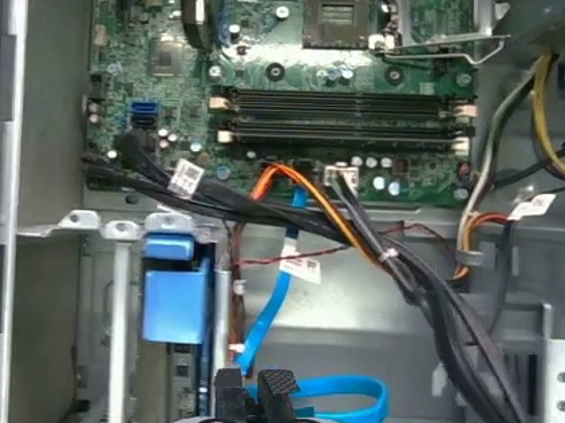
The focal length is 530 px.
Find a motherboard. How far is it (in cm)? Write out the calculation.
Location: (288, 6)
Opposite edges: (94, 20), (485, 35)
Size in pixels = √((485 − 94)² + (35 − 20)²) = 391 px
Real size ≈ 24.1 cm
Depth = focal length × real size ÷ size in pixels = 530 × 24.1 ÷ 391 = 32.7 cm
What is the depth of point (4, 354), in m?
0.190
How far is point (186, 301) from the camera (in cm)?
19.7
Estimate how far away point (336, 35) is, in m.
0.334
